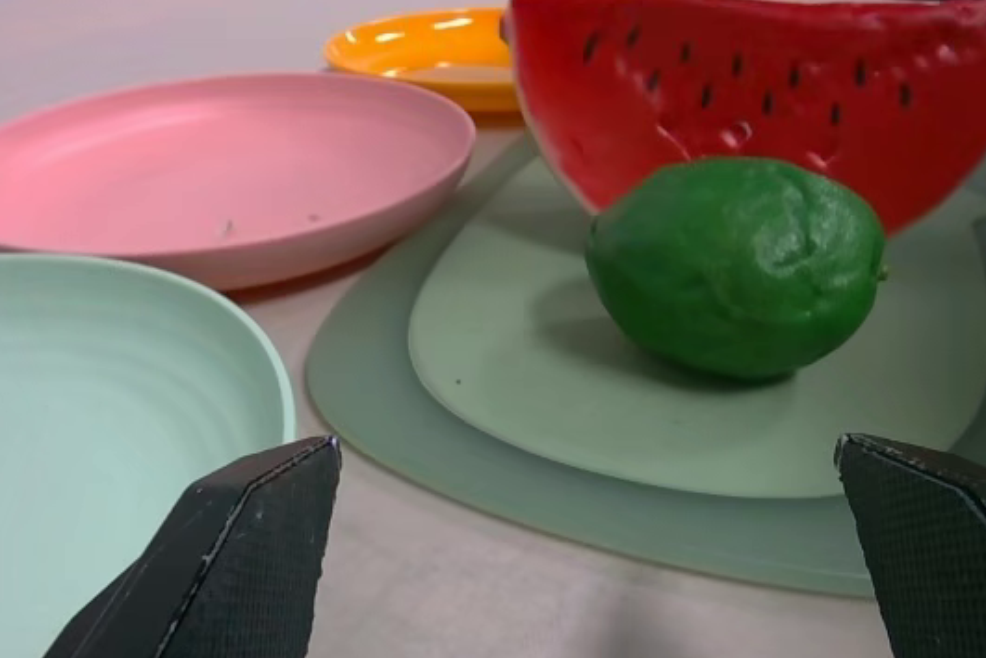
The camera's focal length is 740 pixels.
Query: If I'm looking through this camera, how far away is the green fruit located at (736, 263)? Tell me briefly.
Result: Approximately 15.9 cm.
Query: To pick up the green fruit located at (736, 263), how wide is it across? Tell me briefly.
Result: Roughly 6.8 cm.
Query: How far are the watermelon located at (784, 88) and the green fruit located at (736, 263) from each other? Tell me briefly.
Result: Roughly 8.7 cm.
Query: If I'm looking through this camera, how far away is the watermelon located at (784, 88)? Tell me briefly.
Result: Somewhere near 21.3 cm.
